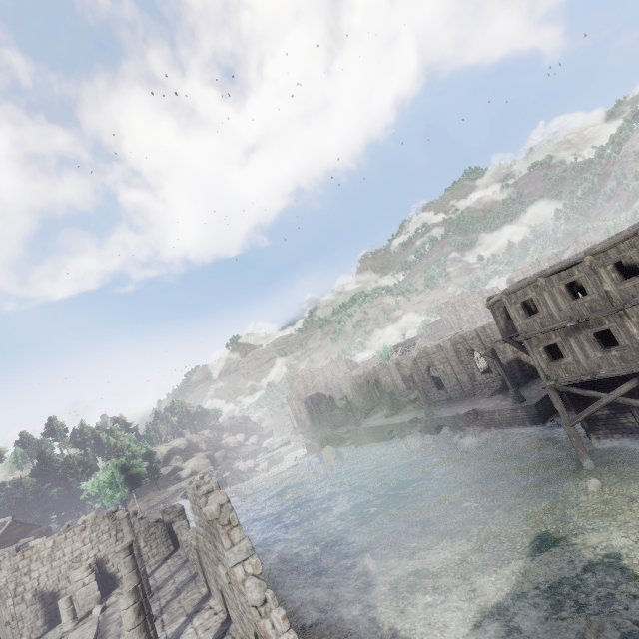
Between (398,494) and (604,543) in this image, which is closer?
(604,543)

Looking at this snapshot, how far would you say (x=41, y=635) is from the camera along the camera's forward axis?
58.3 feet

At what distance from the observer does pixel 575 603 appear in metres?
10.4

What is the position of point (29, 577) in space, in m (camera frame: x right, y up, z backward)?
(-16.98, -15.11, -18.70)

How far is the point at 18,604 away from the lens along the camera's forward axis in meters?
18.1

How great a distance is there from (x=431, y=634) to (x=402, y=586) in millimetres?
3440

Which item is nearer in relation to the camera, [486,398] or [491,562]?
[491,562]

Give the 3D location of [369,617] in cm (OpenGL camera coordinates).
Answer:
(207, -1227, -1315)

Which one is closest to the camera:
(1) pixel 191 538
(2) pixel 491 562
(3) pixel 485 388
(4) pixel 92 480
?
(2) pixel 491 562

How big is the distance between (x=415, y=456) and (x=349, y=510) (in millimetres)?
8497

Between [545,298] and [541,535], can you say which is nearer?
[541,535]

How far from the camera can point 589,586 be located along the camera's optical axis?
1070 cm

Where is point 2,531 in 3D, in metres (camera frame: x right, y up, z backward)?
(-36.43, -24.38, -36.72)

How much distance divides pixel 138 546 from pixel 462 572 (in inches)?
729

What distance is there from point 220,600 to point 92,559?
13.5 meters

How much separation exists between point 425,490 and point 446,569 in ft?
28.5

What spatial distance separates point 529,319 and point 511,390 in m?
10.6

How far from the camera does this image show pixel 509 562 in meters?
13.3

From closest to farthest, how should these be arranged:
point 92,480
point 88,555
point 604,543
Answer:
1. point 604,543
2. point 88,555
3. point 92,480

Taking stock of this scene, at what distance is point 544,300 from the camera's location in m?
17.4

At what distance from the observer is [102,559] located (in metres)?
20.4

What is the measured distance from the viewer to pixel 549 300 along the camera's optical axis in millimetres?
17188

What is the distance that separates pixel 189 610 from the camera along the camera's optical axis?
13.5m
